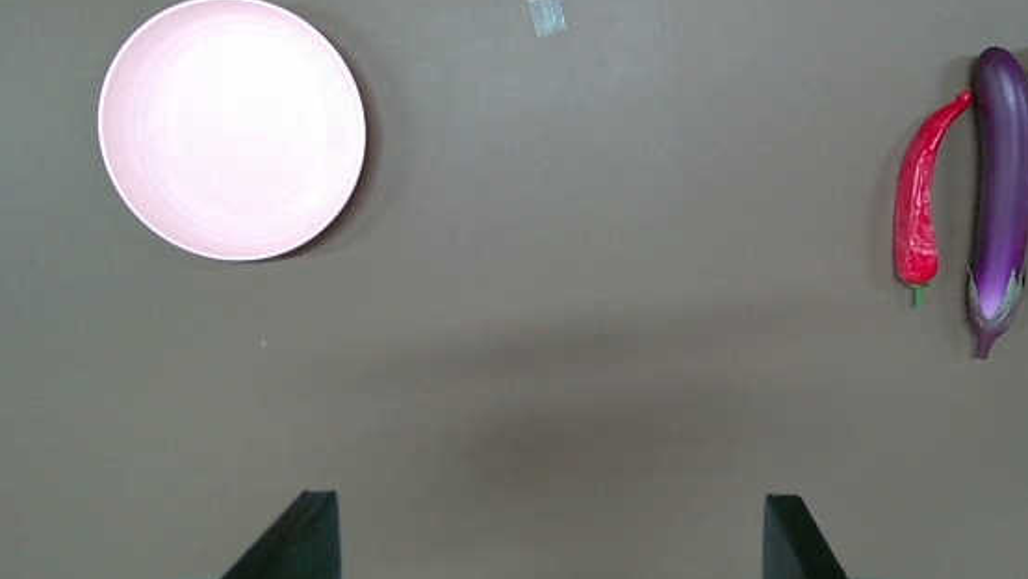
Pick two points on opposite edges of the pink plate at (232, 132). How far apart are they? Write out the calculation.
True size ≈ 19.6 cm
Edge pixels: (99, 128), (364, 128)
Size in pixels = 364 − 99 = 265 px
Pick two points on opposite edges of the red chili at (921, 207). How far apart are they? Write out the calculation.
True size ≈ 14.3 cm
Edge pixels: (906, 283), (941, 108)
Size in pixels = √((941 − 906)² + (283 − 108)²) = 178 px
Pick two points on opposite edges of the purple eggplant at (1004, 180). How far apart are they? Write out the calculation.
True size ≈ 22.7 cm
Edge pixels: (1001, 335), (1007, 51)
Size in pixels = √((1007 − 1001)² + (335 − 51)²) = 284 px
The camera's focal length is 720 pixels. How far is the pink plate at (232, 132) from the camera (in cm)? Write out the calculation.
Distance = focal length × true size ÷ size in pixels = 720 × 19.6 ÷ 265 = 53.3 cm
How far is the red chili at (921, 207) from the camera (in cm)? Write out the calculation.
Distance = focal length × true size ÷ size in pixels = 720 × 14.3 ÷ 178 = 57.8 cm
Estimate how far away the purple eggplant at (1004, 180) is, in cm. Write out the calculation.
Distance = focal length × true size ÷ size in pixels = 720 × 22.7 ÷ 284 = 57.5 cm
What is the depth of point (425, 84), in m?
0.562
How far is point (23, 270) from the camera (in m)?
0.565
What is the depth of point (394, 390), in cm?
58.8
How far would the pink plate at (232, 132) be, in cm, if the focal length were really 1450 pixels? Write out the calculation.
Distance = focal length × true size ÷ size in pixels = 1450 × 19.6 ÷ 265 = 107.2 cm
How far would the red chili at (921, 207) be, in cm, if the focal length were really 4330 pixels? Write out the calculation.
Distance = focal length × true size ÷ size in pixels = 4330 × 14.3 ÷ 178 = 347.9 cm
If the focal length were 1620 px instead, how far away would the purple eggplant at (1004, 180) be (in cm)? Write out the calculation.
Distance = focal length × true size ÷ size in pixels = 1620 × 22.7 ÷ 284 = 129.5 cm
